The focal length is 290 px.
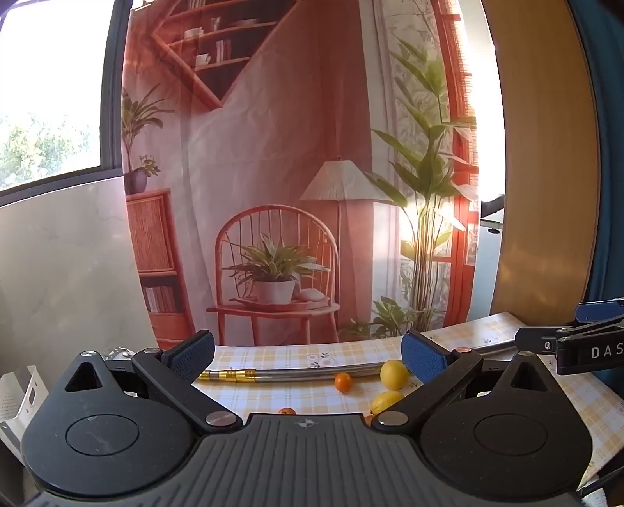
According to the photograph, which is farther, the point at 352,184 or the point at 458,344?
the point at 352,184

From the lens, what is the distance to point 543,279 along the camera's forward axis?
65.4 cm

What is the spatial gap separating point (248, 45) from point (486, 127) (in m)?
0.84

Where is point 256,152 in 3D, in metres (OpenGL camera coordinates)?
(-0.151, 0.338, -0.835)

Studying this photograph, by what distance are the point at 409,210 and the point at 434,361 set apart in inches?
33.49

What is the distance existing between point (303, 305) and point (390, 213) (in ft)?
1.38

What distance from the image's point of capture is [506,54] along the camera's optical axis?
1.773 feet

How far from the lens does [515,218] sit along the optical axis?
27.37 inches

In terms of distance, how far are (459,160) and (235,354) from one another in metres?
0.89

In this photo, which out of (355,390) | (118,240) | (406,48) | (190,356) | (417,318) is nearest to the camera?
(190,356)

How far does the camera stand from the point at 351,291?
3.199 ft

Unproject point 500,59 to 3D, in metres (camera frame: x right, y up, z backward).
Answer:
(0.581, 0.612, -0.561)

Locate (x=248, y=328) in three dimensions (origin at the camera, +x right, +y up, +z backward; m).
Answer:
(-0.209, -0.234, -1.023)

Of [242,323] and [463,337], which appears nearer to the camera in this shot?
[463,337]

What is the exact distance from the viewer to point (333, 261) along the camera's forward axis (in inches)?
37.10

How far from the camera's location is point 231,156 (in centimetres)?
84.0

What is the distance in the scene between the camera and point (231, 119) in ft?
2.64

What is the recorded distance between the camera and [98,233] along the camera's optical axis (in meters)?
0.99

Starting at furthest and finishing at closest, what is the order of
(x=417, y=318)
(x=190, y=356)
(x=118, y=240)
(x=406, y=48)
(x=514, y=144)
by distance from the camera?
(x=118, y=240) > (x=417, y=318) > (x=406, y=48) > (x=514, y=144) > (x=190, y=356)

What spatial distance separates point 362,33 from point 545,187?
0.72 m

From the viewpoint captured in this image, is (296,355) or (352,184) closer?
(296,355)

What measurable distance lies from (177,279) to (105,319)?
0.50 meters

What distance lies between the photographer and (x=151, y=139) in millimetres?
817
